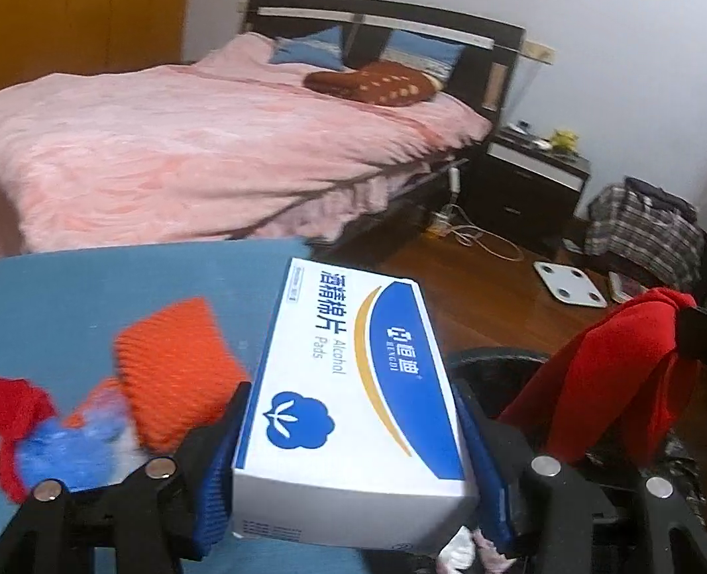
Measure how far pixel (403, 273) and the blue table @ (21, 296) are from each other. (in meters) 1.250 m
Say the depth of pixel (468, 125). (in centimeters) 174.8 cm
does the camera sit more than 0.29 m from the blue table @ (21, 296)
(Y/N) Y
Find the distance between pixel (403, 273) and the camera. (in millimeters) 1473 mm
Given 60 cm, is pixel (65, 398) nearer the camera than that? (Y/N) Y
